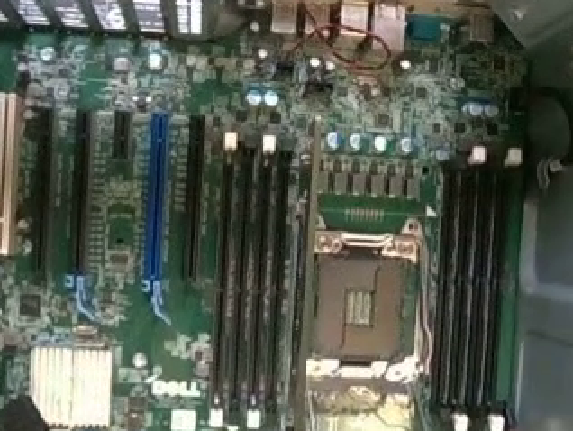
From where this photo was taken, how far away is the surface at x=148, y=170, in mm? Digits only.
389

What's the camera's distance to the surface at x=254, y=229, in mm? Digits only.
395

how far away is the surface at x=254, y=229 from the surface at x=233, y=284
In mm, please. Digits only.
32

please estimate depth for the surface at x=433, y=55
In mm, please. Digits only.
415

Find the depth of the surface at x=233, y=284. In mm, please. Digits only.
392

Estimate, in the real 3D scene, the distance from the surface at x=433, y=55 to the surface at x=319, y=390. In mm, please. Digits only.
199

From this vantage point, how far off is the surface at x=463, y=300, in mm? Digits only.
409

